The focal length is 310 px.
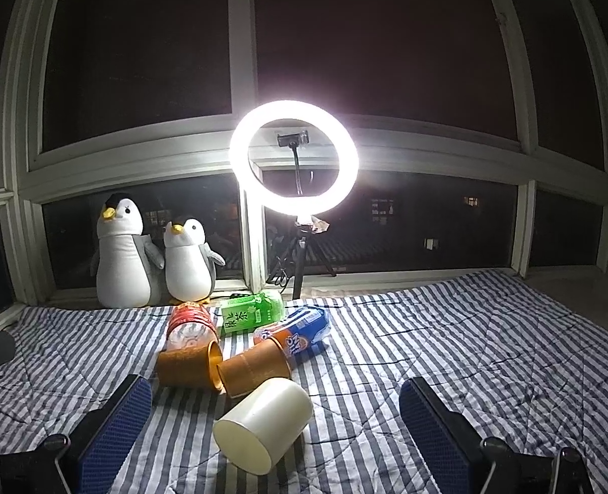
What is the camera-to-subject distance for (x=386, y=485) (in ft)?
0.806

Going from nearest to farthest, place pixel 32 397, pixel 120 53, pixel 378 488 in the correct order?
pixel 378 488, pixel 32 397, pixel 120 53

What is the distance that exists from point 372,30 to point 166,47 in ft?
1.890

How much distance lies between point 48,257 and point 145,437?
81.7 cm

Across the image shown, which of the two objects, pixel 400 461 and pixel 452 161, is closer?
pixel 400 461

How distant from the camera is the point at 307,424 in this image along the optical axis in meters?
0.318

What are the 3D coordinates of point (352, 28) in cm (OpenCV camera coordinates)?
(15.5, -63.7, 73.4)

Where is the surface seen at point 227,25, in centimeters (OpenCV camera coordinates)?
(-18.6, -61.9, 68.0)

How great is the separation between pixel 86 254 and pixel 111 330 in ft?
1.237

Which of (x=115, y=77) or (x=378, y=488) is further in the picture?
(x=115, y=77)

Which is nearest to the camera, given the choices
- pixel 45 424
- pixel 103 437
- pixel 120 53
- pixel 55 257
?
pixel 103 437

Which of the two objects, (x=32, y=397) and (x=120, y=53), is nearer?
(x=32, y=397)

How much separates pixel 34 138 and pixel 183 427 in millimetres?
932

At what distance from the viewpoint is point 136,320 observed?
62.3 cm

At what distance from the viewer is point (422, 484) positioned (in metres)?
0.239

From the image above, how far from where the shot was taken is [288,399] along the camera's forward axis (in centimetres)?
30.6

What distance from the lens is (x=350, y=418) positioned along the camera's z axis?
35.4cm

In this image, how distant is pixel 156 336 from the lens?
1.841ft

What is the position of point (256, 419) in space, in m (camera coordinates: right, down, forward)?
(-0.044, 0.167, 0.267)

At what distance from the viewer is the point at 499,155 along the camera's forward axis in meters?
0.815

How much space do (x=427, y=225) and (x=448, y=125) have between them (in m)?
0.324

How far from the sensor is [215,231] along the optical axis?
0.831 metres

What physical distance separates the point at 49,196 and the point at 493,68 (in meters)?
1.493
